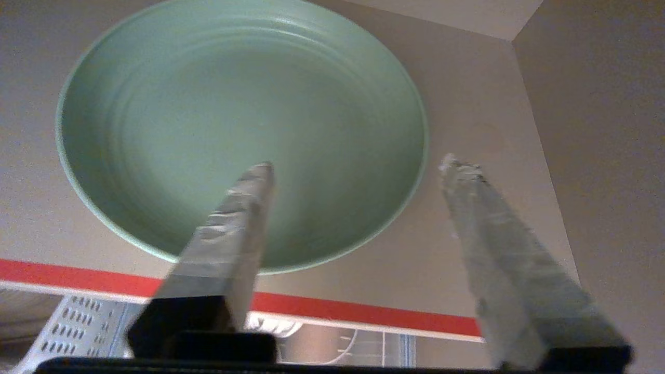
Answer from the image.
camera proximity the spot at pixel column 215, row 294 vs the red-edged cabinet shelf at pixel column 363, row 310: The spot at pixel column 215, row 294.
the spot at pixel column 96, row 135 depth (from camera): 178 millimetres.
the spot at pixel column 191, row 269 distance from lens: 80 millimetres.
